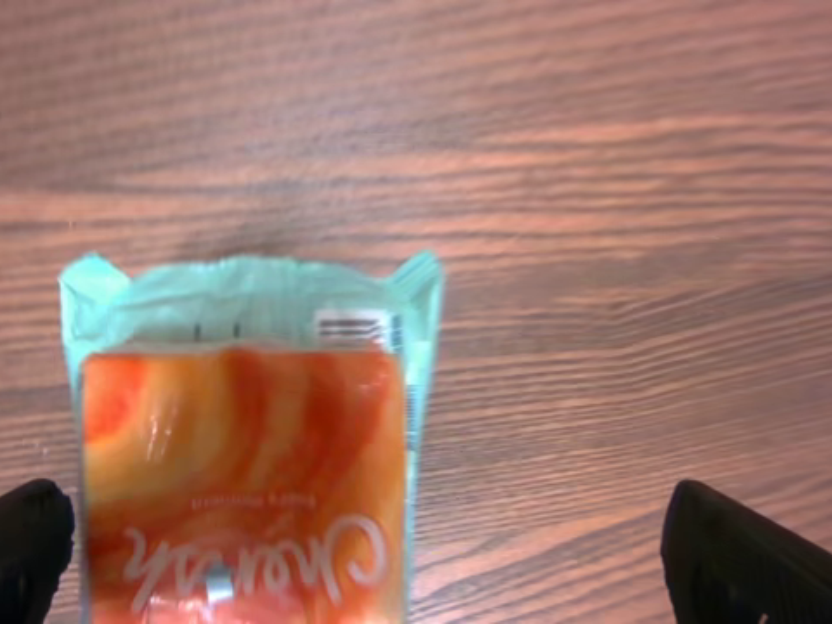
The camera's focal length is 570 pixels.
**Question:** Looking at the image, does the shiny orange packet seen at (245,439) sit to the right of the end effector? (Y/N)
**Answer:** N

